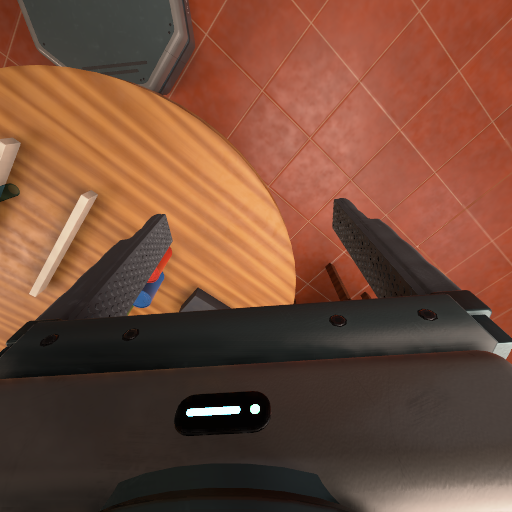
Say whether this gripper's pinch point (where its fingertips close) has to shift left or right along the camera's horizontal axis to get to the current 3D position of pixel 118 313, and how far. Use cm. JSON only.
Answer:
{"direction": "left", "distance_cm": 6.3}

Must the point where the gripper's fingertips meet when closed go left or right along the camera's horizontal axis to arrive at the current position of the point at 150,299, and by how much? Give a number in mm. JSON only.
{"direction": "left", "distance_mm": 282}

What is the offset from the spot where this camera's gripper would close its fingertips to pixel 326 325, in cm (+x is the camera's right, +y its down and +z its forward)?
(2.4, 4.7, -13.5)

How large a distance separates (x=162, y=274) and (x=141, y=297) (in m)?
0.11

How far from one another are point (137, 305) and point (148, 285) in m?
0.06

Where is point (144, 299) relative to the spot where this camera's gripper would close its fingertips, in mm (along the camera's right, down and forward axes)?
(-300, 147, 509)

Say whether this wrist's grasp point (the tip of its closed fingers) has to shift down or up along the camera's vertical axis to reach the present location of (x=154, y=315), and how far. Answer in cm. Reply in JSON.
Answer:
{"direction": "down", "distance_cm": 4.6}

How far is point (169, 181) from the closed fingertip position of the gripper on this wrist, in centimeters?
54.3

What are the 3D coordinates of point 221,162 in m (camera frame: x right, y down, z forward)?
(-0.086, -0.233, 0.653)

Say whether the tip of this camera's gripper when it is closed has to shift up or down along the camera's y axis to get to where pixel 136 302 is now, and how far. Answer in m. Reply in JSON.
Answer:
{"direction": "down", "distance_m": 0.156}

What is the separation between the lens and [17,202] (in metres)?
0.70

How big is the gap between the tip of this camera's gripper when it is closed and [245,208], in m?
0.52

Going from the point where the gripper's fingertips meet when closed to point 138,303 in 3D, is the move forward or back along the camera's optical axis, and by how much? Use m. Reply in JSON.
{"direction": "forward", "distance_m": 0.515}

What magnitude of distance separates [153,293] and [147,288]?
2.4 centimetres

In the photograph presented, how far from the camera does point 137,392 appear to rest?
0.189 ft

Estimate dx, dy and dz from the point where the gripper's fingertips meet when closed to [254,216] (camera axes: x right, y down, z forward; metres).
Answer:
(0.001, -0.081, 0.516)

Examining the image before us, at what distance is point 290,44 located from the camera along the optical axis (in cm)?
115.3

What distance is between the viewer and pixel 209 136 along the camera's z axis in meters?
0.62

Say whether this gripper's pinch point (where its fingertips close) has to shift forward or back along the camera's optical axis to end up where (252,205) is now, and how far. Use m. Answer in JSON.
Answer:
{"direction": "forward", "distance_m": 0.501}

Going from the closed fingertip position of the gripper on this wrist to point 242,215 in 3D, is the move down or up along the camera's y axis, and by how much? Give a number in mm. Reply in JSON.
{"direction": "up", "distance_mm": 84}
